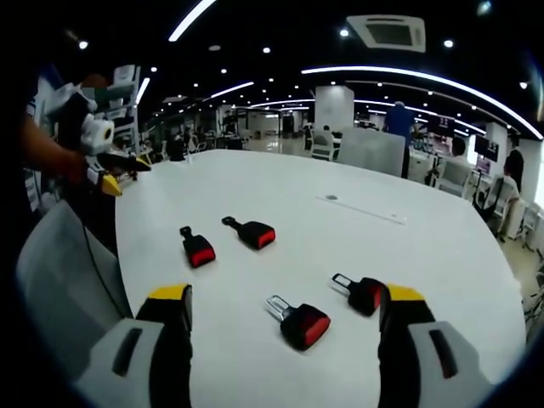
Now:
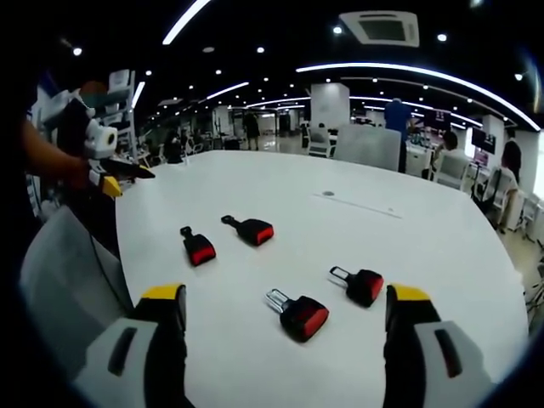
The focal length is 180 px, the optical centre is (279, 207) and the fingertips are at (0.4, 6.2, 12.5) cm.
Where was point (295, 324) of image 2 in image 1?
[296, 332]
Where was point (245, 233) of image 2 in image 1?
[246, 235]
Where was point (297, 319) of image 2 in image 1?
[298, 327]
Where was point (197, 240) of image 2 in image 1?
[197, 241]
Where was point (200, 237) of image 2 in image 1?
[200, 238]
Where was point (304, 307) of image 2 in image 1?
[306, 315]
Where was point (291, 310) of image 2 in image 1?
[292, 318]
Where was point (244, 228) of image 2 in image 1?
[245, 230]
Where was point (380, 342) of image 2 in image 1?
[375, 344]
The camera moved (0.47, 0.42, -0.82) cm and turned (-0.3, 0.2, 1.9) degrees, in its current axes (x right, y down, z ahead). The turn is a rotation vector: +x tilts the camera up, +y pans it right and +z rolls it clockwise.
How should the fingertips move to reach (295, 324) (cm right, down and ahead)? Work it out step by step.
In image 1: (296, 332)
Lens distortion: too large to triangulate
Depth by eye ≈ 17.4 cm
Right of the camera ≈ 1.9 cm
Down from the camera ≈ 13.3 cm
From the fingertips = (right, down, depth) - fingertips = (1.9, 13.3, 17.4) - (0.4, 6.2, 12.5) = (1.5, 7.1, 4.9) cm
Between the fingers? no
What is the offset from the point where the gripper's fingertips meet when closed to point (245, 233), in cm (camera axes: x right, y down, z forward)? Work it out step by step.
In image 1: (246, 235)
Lens distortion: small
With the camera's turn undone = (246, 235) rotated by (0.3, -0.2, -1.9) degrees = (246, 235)
Shift in y = 235 - 233 = 2 px, too small to triangulate
Depth by eye ≈ 35.7 cm
Right of the camera ≈ -6.9 cm
Down from the camera ≈ 5.1 cm
From the fingertips = (right, down, depth) - fingertips = (-6.9, 5.1, 35.7) - (0.4, 6.2, 12.5) = (-7.3, -1.1, 23.2) cm
Between the fingers? no
